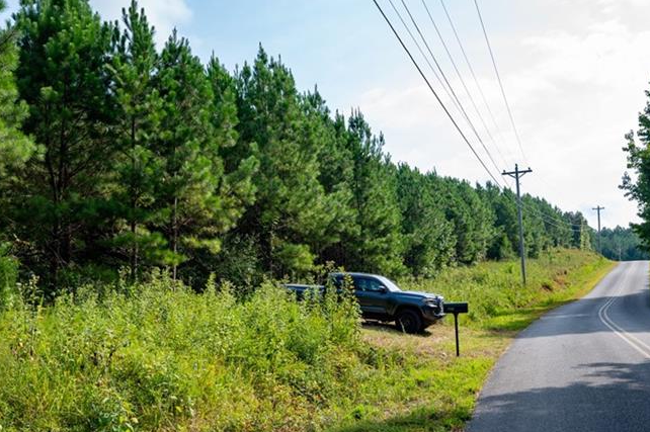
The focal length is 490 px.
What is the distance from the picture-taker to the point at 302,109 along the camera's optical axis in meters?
23.0

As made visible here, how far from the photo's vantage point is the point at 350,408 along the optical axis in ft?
24.5

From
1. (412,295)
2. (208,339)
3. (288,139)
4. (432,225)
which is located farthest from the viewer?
(432,225)

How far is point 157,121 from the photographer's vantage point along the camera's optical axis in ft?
44.8

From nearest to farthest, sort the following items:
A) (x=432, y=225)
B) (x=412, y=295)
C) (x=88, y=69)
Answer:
1. (x=88, y=69)
2. (x=412, y=295)
3. (x=432, y=225)

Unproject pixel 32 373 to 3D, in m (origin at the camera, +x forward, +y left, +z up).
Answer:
(4.94, 3.24, -1.75)

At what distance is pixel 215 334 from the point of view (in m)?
7.62

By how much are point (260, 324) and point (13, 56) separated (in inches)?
245

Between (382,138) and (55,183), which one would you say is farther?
(382,138)

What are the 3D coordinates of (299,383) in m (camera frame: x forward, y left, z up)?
(8.15, 0.45, -2.87)

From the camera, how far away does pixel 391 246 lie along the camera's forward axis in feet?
88.9

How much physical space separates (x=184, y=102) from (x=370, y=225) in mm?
13791

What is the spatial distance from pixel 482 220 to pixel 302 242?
128 feet

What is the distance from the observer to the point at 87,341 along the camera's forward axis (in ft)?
18.5

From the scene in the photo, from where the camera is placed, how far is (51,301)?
1179 centimetres

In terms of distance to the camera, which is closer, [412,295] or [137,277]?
[137,277]

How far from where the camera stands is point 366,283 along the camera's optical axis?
54.7ft

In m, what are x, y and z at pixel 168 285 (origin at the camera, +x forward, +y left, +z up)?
(10.34, 3.45, -1.53)

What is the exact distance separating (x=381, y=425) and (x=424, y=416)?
0.72 meters

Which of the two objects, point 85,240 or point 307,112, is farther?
point 307,112

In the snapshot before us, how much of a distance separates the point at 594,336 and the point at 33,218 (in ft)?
52.6

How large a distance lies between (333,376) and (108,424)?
16.1 feet

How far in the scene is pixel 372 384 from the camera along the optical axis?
886cm
